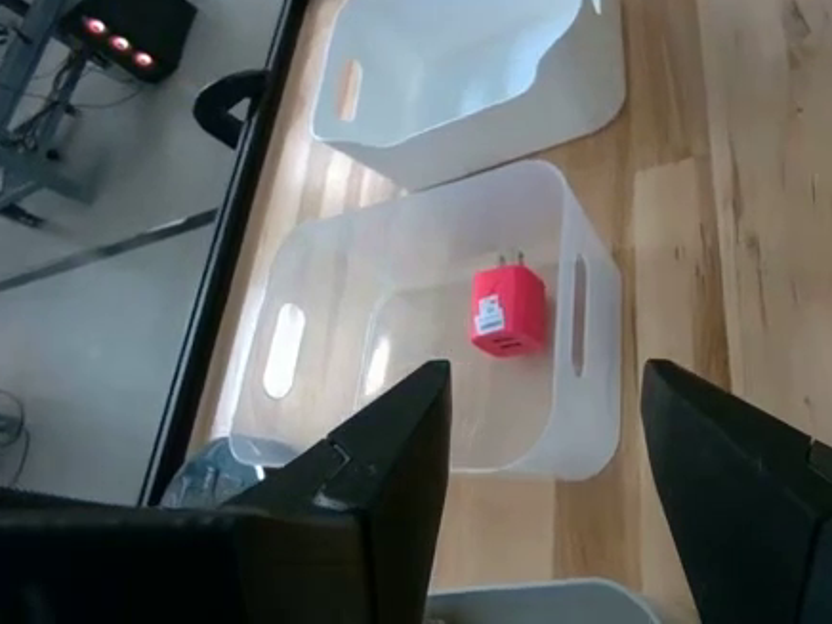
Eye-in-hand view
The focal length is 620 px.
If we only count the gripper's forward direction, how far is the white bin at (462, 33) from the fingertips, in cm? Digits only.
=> 41.4
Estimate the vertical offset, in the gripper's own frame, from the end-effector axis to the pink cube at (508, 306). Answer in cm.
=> 6.4 down
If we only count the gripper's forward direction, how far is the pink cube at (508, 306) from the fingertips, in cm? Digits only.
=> 20.1
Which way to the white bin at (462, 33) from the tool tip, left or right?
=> left
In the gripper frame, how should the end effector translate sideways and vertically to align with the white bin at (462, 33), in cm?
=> 4.2 to the left, then 7.6 up
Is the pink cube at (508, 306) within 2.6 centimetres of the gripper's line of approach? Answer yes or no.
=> No
